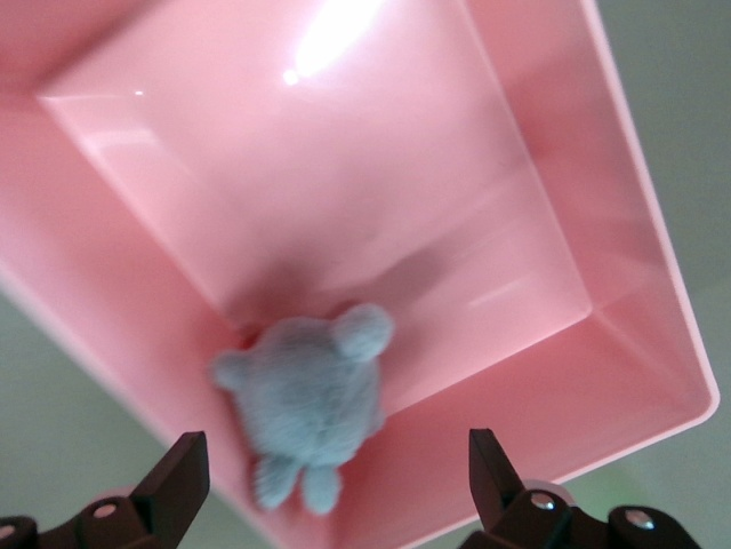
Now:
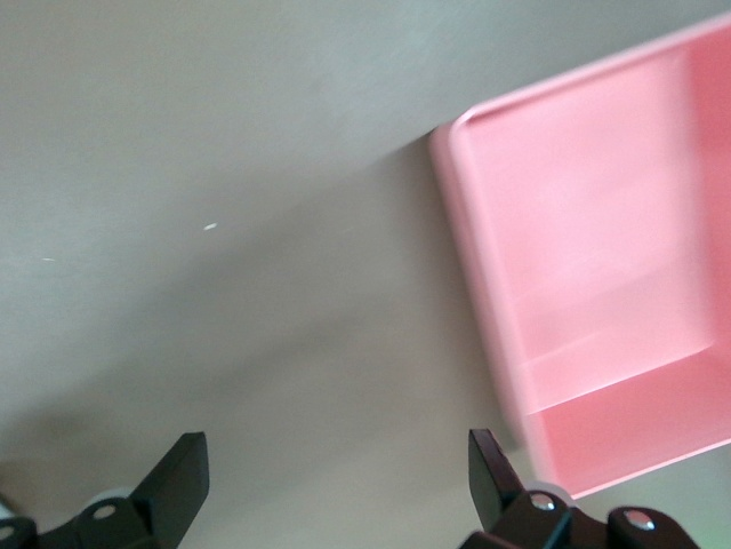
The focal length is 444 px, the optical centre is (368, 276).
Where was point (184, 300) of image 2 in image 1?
out of view
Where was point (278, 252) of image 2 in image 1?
out of view
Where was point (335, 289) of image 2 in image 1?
out of view
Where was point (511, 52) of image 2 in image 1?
out of view
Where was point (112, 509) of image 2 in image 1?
on the gripper
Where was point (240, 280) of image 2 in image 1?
out of view
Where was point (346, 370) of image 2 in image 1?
[64, 416]
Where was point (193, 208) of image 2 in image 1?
out of view
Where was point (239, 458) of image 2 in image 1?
out of view
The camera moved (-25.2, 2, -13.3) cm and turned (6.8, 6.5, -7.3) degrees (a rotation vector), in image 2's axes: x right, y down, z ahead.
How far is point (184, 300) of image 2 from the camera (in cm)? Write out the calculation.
Same point in image 1: out of view, so can't triangulate
Estimated depth ≈ 37.9 cm
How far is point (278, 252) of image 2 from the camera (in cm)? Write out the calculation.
Same point in image 1: out of view, so can't triangulate
Estimated depth ≈ 37.5 cm
